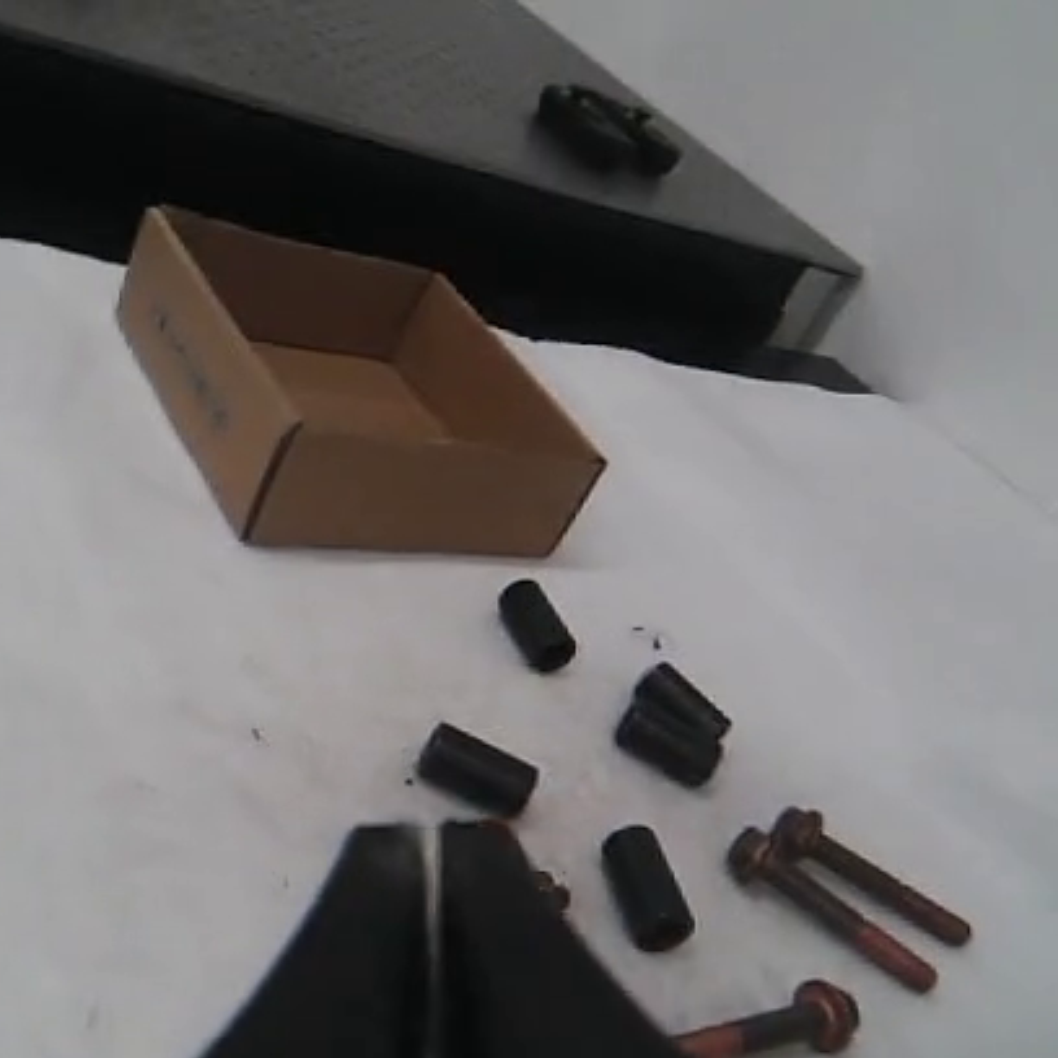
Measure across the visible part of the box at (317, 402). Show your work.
Real span ≈ 16.9 cm
Opposite edges: (133, 357), (601, 472)
Span in pixels = √((601 − 133)² + (472 − 357)²) = 482 px
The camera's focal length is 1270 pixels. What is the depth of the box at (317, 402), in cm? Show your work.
Depth = focal length × real span / span in pixels = 1270 × 16.9 / 482 = 44.5 cm
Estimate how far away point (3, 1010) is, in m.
0.25
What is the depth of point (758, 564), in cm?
50.3
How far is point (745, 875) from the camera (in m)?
0.36
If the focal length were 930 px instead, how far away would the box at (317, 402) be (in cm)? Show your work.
Depth = focal length × real span / span in pixels = 930 × 16.9 / 482 = 32.6 cm
